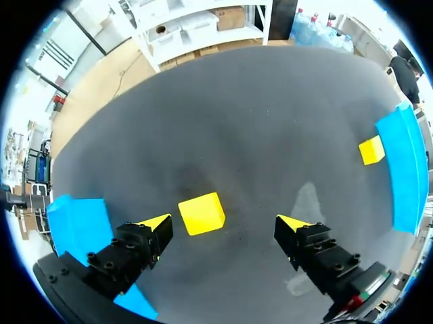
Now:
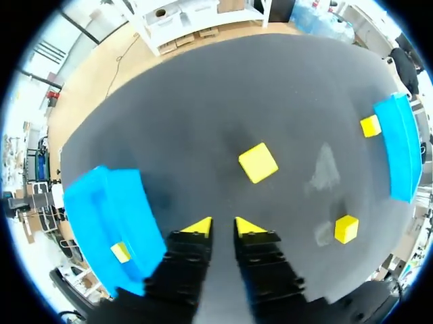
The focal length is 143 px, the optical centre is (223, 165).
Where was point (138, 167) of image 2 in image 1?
[104, 195]
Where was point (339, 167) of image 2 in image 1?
[326, 208]
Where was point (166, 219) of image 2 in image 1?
hidden
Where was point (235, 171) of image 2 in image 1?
hidden
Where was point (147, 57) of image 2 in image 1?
[148, 73]
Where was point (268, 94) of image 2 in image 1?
[232, 119]
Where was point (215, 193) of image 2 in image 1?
hidden
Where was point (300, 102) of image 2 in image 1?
[275, 127]
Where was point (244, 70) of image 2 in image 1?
[207, 92]
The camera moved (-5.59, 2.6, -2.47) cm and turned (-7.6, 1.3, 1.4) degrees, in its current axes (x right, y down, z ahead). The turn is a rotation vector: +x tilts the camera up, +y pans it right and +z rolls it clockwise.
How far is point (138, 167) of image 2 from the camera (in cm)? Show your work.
Same point in image 1: (104, 195)
Lens distortion: too large to triangulate
Depth by eye ≈ 17.7 cm
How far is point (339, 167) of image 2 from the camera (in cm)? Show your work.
Same point in image 1: (326, 208)
Lens distortion: too large to triangulate
Depth by eye ≈ 16.0 cm
